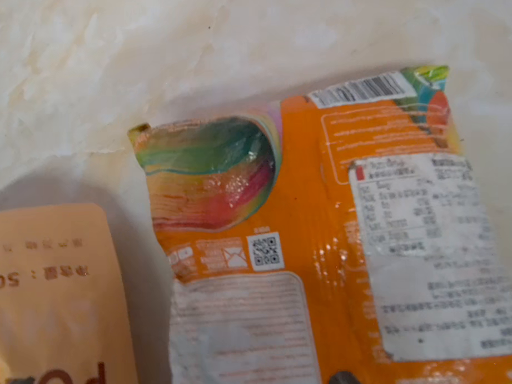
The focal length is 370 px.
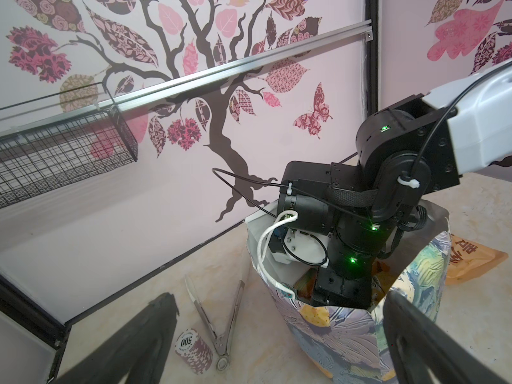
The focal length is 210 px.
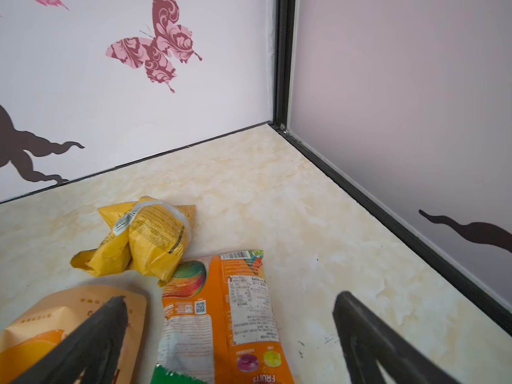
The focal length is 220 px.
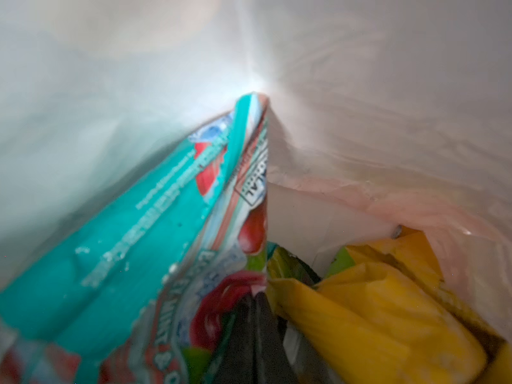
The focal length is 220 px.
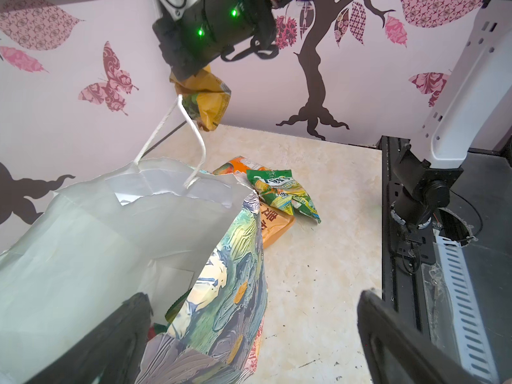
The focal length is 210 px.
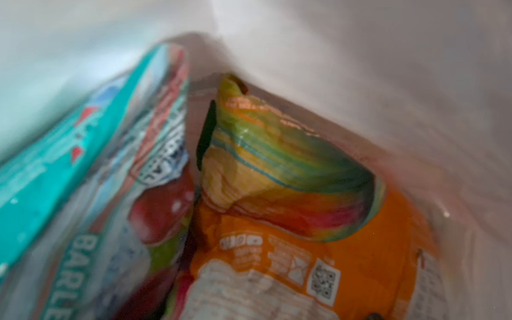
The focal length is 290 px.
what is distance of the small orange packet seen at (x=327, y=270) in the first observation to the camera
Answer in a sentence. In camera coordinates, the small orange packet seen at (x=327, y=270) in the first observation has a depth of 5.2 inches.
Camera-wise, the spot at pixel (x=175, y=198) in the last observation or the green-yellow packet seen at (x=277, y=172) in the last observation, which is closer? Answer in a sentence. The spot at pixel (x=175, y=198) in the last observation and the green-yellow packet seen at (x=277, y=172) in the last observation differ in depth, and the closer of them is the spot at pixel (x=175, y=198) in the last observation.
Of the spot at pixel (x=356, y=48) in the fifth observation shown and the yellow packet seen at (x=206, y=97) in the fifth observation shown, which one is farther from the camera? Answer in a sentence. In terms of distance to the camera, between the yellow packet seen at (x=206, y=97) in the fifth observation shown and the spot at pixel (x=356, y=48) in the fifth observation shown the larger belongs to the spot at pixel (x=356, y=48) in the fifth observation shown.
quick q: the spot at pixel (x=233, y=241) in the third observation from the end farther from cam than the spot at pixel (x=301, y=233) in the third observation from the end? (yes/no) no
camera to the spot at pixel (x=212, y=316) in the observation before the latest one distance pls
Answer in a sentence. From the lens, the spot at pixel (x=212, y=316) in the observation before the latest one is about 5.9 inches away.
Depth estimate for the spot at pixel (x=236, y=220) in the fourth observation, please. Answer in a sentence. The spot at pixel (x=236, y=220) in the fourth observation appears at a camera distance of 3.6 inches.
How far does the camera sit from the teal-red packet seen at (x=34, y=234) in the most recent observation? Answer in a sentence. The teal-red packet seen at (x=34, y=234) in the most recent observation lies at roughly 2.2 inches from the camera.
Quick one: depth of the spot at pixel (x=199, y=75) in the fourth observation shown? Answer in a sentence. The spot at pixel (x=199, y=75) in the fourth observation shown has a depth from the camera of 2.6 inches.
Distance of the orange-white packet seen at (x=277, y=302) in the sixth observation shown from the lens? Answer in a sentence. The picture puts the orange-white packet seen at (x=277, y=302) in the sixth observation shown at a depth of 3.2 inches.
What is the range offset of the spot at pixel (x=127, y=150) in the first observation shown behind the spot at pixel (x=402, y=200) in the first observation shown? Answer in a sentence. From the viewpoint, the spot at pixel (x=127, y=150) in the first observation shown is farther than the spot at pixel (x=402, y=200) in the first observation shown by approximately 2.3 inches.
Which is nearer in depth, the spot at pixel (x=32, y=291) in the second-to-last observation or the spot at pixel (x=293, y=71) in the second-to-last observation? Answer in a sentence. Weighing the spot at pixel (x=32, y=291) in the second-to-last observation against the spot at pixel (x=293, y=71) in the second-to-last observation for camera distance, the nearer is the spot at pixel (x=32, y=291) in the second-to-last observation.
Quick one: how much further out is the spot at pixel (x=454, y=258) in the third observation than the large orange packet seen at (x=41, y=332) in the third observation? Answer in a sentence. Seen from the camera, the spot at pixel (x=454, y=258) in the third observation lies further off than the large orange packet seen at (x=41, y=332) in the third observation by about 6.5 inches.
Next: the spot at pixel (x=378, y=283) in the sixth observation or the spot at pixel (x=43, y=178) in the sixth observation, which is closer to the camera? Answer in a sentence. Checking the spot at pixel (x=378, y=283) in the sixth observation against the spot at pixel (x=43, y=178) in the sixth observation, the one with less depth is the spot at pixel (x=43, y=178) in the sixth observation.
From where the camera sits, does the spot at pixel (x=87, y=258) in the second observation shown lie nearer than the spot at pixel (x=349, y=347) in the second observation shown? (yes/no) no
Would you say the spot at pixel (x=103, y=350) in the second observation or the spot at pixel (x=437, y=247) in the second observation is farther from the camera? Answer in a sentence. Between the spot at pixel (x=103, y=350) in the second observation and the spot at pixel (x=437, y=247) in the second observation, the object deeper in the scene is the spot at pixel (x=437, y=247) in the second observation.
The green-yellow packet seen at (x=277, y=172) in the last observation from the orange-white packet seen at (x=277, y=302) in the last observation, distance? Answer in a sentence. The estimated distance from the orange-white packet seen at (x=277, y=302) in the last observation to the green-yellow packet seen at (x=277, y=172) in the last observation is 1.5 inches.
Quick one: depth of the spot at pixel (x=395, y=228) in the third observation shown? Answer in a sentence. The picture puts the spot at pixel (x=395, y=228) in the third observation shown at a depth of 14.8 inches.
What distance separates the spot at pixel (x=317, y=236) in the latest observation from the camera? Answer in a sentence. From the lens, the spot at pixel (x=317, y=236) in the latest observation is about 3.7 inches away.
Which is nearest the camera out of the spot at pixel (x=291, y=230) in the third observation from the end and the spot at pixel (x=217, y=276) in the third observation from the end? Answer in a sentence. Of the spot at pixel (x=291, y=230) in the third observation from the end and the spot at pixel (x=217, y=276) in the third observation from the end, nearest the camera position is the spot at pixel (x=217, y=276) in the third observation from the end.
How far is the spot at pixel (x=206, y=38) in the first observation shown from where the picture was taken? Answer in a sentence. The estimated depth of the spot at pixel (x=206, y=38) in the first observation shown from the camera is 8.0 inches.
